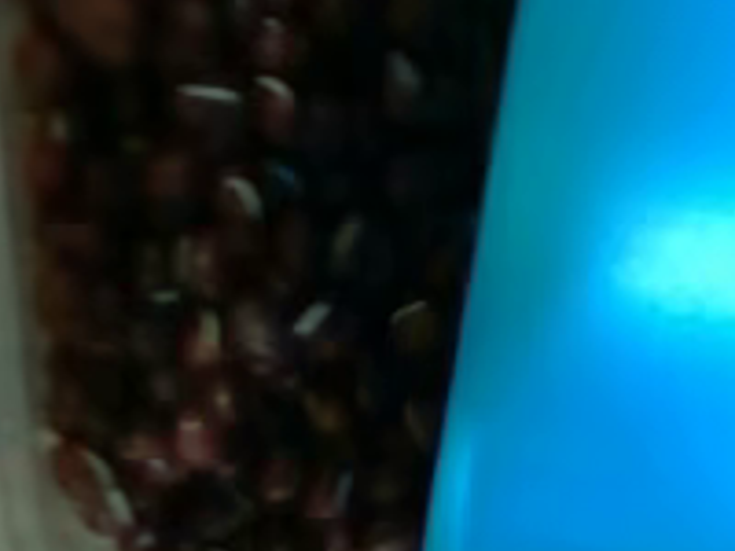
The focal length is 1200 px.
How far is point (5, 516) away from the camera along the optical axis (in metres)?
0.158

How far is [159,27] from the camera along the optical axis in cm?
12.0

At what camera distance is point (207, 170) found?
0.400ft

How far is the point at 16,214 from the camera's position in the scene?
149mm

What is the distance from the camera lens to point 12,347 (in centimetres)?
15.3

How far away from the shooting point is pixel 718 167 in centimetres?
9.3
